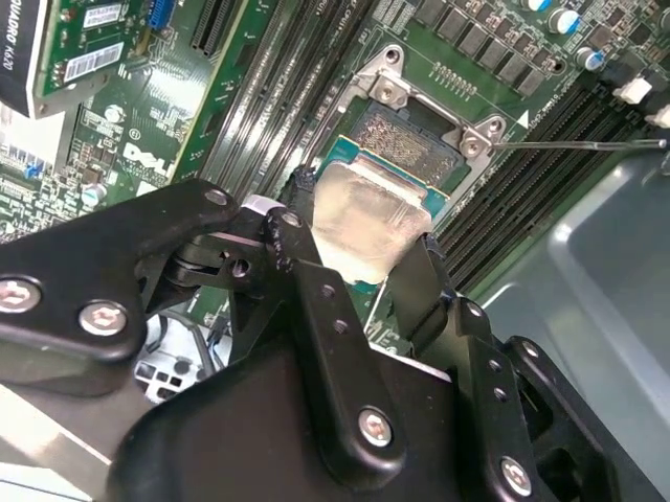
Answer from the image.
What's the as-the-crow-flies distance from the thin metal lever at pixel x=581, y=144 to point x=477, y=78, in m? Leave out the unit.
0.054
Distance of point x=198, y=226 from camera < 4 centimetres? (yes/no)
No
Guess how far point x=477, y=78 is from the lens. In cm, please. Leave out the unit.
17.4
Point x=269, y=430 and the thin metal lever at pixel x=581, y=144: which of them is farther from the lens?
thin metal lever at pixel x=581, y=144
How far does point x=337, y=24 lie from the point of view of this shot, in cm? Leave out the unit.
16.2
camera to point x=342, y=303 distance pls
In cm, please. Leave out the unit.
8.6
